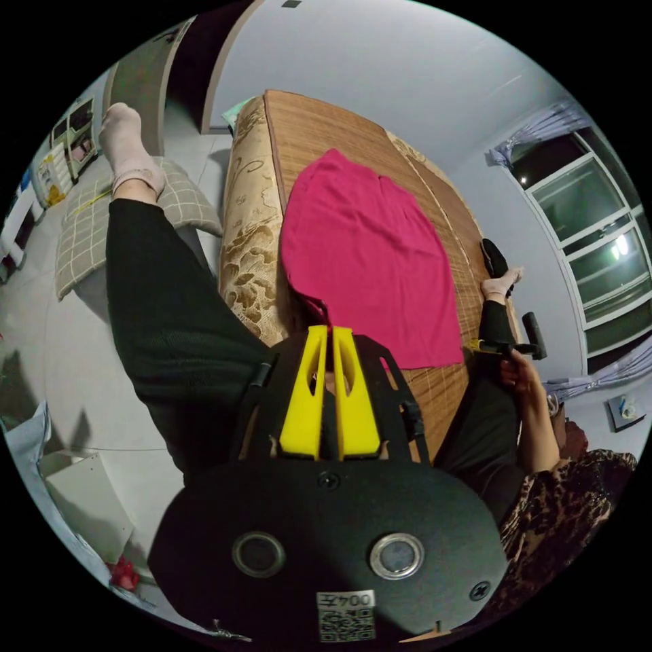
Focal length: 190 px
Input: Point <390, 289> — depth (inches)? Answer in a sentence.
Output: The range from the camera to point <390, 289> is 20 inches.
Input: Between point <390, 289> and point <487, 384>, how far is it (inches)? Answer in a sentence.
Output: distance from point <487, 384> to point <390, 289> is roughly 22 inches
Input: Please determine how far apart point <224, 334> and point <428, 331> are. Answer in inches. Answer in a sentence.
Output: A straight line from point <224, 334> to point <428, 331> would be 21 inches long.
Input: Which is nearer to us in this shot, point <224, 334> or point <428, 331>? Answer in a sentence.
Output: Of point <224, 334> and point <428, 331>, the one in front from the camera's view is point <224, 334>.
Input: Quick one: depth of point <303, 228> (inches)? Answer in a sentence.
Output: In camera coordinates, point <303, 228> has a depth of 16 inches.
Input: Find the distance between point <194, 238> and the camera. Answer in inches. Answer in a sentence.
Output: The distance from the camera to point <194, 238> is 17 inches.
Input: What is the direct line distance between point <493, 402> and point <303, 228> (inches)? Tell me briefly.
Output: Straight-line distance, point <493, 402> to point <303, 228>: 32 inches.
Input: How far is point <487, 384> from me, looking through this camera (inches)? Answer in a sentence.
Output: From the lens, point <487, 384> is about 22 inches away.
